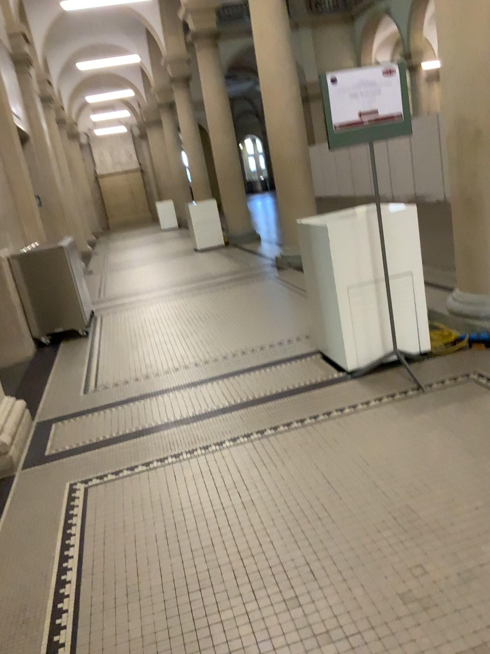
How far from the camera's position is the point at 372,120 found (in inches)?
120

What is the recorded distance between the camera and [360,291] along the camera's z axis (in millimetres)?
3492

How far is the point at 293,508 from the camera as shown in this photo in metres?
2.30

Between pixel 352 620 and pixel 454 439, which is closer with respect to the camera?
pixel 352 620

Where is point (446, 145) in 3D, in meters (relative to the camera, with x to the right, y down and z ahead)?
(1.38, -1.23, 3.74)

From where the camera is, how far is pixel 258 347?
4.39 m

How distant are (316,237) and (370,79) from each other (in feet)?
3.10

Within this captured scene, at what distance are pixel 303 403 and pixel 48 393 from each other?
6.84 feet

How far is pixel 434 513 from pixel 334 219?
1874 millimetres

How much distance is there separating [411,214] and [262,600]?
2524 mm

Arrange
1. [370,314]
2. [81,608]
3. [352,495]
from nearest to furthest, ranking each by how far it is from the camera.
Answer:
[81,608]
[352,495]
[370,314]

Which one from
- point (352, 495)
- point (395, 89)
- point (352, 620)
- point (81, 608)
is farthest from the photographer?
point (395, 89)

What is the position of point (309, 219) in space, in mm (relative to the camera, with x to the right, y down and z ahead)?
(394, -660, 3420)

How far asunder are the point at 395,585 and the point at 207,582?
0.66m

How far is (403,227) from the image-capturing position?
3469 millimetres

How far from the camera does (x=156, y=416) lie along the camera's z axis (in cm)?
349

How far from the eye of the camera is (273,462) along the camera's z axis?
2.68 meters

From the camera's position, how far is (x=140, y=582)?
203cm

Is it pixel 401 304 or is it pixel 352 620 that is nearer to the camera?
pixel 352 620

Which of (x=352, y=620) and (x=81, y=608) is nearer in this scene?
(x=352, y=620)

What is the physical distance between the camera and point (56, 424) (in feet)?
11.8

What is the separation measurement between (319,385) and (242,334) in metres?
1.42

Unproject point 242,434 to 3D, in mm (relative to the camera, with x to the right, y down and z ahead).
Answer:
(-19, 605, 3025)
